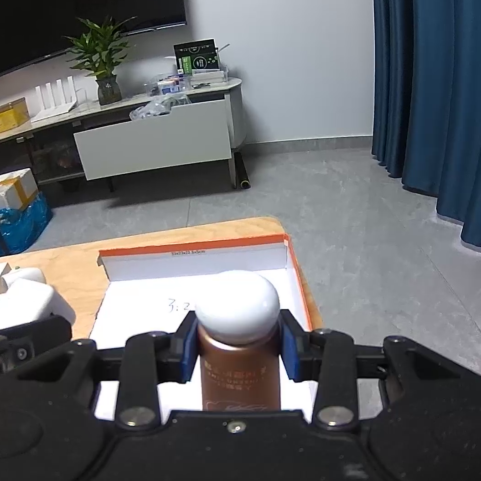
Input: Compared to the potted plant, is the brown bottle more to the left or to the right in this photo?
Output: right
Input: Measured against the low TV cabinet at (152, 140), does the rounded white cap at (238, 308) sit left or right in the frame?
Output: right
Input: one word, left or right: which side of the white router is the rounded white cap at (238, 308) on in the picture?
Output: right
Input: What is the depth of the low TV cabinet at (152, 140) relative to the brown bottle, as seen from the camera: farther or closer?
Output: farther
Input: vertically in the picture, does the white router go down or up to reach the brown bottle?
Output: down
